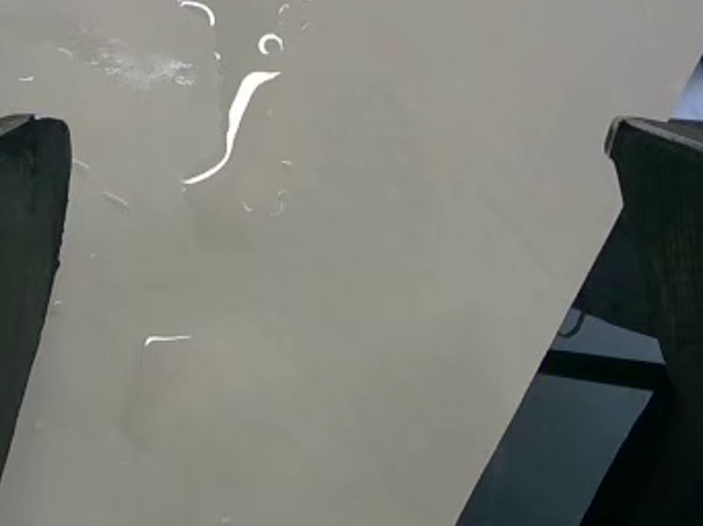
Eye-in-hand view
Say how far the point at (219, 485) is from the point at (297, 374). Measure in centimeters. 1.9 centimeters
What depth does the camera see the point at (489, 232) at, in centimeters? 13.7 centimeters
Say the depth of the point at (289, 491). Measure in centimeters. 11.2 centimeters
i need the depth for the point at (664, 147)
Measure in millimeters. 87 millimeters
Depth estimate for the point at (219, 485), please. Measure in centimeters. 10.7 centimeters
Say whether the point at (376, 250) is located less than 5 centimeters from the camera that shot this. no
